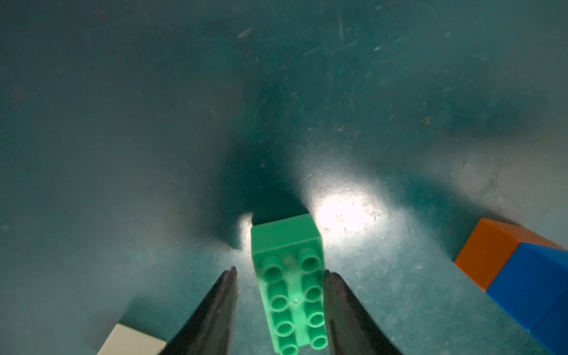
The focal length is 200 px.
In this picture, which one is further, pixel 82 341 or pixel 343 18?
pixel 82 341

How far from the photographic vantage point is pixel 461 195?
0.103 m

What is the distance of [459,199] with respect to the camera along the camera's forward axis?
104 mm

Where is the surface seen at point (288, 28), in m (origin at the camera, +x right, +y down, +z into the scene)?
(0.002, -0.051, 0.075)

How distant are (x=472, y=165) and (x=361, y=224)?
0.198 ft

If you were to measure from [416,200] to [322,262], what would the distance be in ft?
0.194

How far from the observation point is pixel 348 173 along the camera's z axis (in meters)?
0.096

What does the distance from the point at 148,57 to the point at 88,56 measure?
22mm

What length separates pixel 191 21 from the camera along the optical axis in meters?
0.073

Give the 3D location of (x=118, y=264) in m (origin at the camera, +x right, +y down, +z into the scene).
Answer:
(-0.087, 0.046, 0.106)

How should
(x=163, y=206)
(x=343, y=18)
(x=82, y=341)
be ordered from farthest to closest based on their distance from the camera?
1. (x=82, y=341)
2. (x=163, y=206)
3. (x=343, y=18)

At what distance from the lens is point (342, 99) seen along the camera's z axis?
8.5 cm

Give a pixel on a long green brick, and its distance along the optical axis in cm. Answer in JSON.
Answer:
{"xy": [290, 295], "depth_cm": 8.8}

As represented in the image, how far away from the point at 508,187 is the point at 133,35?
184 mm

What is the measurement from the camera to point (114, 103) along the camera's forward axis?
3.16 inches

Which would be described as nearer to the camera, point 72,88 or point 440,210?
point 72,88

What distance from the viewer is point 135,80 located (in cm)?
7.8

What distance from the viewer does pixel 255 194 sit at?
9.7 cm
